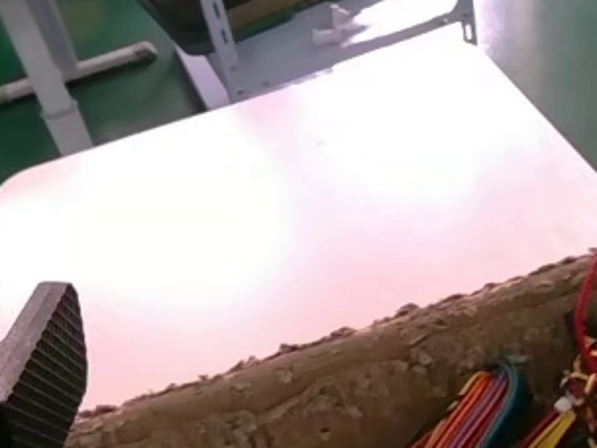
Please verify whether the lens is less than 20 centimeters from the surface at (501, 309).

No.

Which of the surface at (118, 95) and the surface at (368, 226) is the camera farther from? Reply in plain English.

That's the surface at (118, 95).

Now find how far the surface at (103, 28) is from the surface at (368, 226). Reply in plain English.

roughly 224.5 centimeters

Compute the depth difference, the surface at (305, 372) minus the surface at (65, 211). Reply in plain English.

Close to -60.7 centimeters.

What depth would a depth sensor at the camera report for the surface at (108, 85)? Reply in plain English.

About 252.2 centimeters.

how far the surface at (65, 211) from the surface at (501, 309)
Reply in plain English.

About 68.7 centimeters, straight-line.

